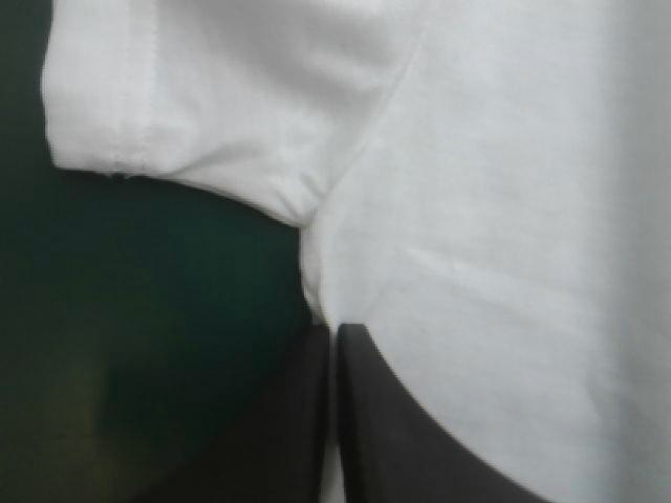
Q: Give the depth of the T-shirt at pixel (502, 210) relative to the camera. Use cm. Number only.
A: 13.6
Q: What is the distance between the camera and point (344, 252)? Use cm. Number only.
A: 12.6
Q: Give me the range from the camera to point (232, 158). Use cm. Number only.
A: 12.1
Q: Please tell me the depth of point (436, 321) as seen from the camera. Use cm. Number only.
A: 12.9
Q: Straight-line distance, the T-shirt at pixel (502, 210) to point (232, 158)? Use cm. Number only.
A: 7.0
